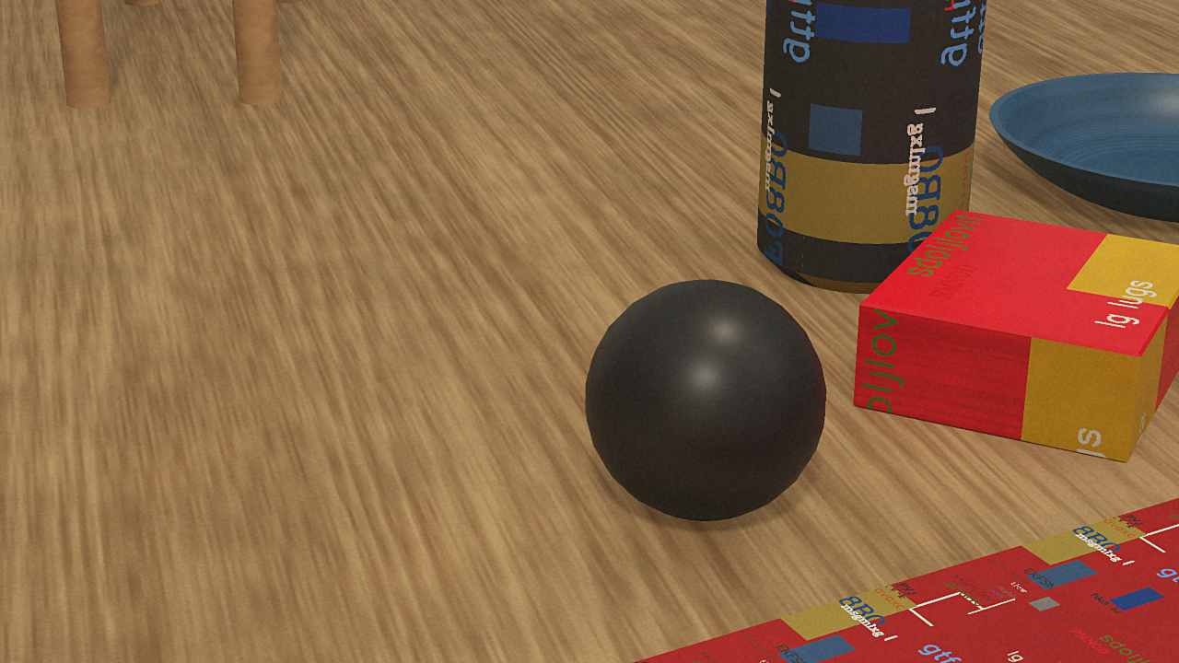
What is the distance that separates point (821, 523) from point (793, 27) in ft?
0.56

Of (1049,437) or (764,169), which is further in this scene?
(764,169)

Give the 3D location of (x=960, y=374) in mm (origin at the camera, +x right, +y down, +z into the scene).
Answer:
(96, 11, 498)

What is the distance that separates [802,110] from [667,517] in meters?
0.16

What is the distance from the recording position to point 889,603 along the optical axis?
0.41 metres

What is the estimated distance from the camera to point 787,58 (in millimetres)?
570

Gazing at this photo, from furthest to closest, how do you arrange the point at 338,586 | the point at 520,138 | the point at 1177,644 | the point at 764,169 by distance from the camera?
the point at 520,138, the point at 764,169, the point at 338,586, the point at 1177,644

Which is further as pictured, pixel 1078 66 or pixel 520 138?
pixel 1078 66

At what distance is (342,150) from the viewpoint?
0.72m

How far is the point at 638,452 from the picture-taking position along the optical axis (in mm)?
434

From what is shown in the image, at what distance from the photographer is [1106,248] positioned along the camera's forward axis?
54.1 cm

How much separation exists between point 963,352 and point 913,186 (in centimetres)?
9.0

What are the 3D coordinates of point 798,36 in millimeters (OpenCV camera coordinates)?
(61, -86, 564)

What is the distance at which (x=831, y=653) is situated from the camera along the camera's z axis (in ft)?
1.28

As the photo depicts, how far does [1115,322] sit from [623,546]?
14.4cm

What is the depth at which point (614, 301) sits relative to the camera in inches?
22.99

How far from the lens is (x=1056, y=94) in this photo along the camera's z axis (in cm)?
71.7
